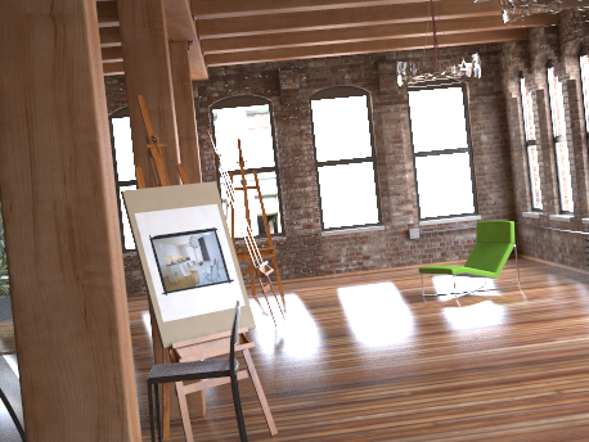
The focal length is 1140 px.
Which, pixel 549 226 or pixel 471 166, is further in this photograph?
pixel 471 166

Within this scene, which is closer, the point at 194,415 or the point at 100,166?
the point at 100,166

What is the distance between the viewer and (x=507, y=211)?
1718 cm

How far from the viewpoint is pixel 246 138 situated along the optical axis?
1713 cm

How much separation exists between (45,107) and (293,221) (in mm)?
13725

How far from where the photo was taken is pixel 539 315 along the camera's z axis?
1070 cm

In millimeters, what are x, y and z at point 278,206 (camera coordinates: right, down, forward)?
(-233, -224, 17169)

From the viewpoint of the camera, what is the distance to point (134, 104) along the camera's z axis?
769cm

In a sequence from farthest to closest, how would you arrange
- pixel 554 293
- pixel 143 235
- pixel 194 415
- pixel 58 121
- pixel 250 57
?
pixel 250 57, pixel 554 293, pixel 194 415, pixel 143 235, pixel 58 121

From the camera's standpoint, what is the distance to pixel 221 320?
6.94 m

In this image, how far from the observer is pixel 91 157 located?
131 inches

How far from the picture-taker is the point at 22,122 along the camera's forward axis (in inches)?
130

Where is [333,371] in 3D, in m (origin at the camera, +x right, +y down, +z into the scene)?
(0.31, 1.18, 8.93)

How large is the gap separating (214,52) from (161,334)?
7.50m

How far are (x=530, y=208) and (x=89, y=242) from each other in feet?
45.8

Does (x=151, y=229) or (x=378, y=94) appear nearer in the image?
(x=151, y=229)

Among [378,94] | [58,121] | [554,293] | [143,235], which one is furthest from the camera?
[378,94]

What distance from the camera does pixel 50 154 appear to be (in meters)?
3.32

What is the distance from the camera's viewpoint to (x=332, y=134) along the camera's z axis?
1719 cm

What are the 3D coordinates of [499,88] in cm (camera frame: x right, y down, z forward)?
(311, -202, 1707)

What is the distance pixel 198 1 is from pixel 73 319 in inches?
300

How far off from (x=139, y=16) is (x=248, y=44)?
234 inches

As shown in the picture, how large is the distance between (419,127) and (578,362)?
9.47m
